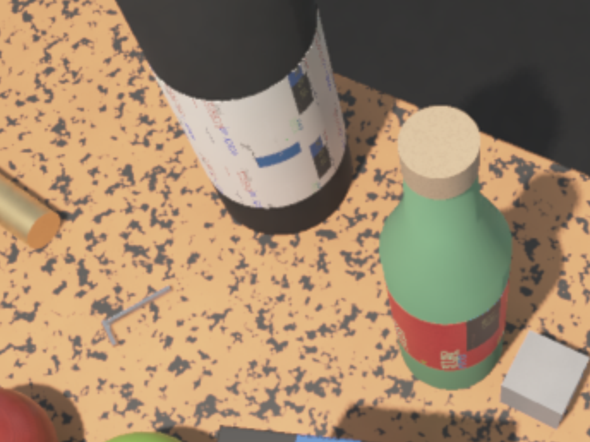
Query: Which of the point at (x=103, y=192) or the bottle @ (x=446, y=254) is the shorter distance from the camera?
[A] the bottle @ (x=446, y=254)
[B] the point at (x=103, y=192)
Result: [A] the bottle @ (x=446, y=254)
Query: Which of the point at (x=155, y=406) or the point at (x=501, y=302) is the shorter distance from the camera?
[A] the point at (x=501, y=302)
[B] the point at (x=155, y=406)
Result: [A] the point at (x=501, y=302)
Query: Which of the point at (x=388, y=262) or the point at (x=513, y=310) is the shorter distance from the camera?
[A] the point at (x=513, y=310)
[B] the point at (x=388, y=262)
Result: [B] the point at (x=388, y=262)
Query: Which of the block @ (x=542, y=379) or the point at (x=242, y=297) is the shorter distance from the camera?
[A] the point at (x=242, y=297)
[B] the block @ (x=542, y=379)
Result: [B] the block @ (x=542, y=379)
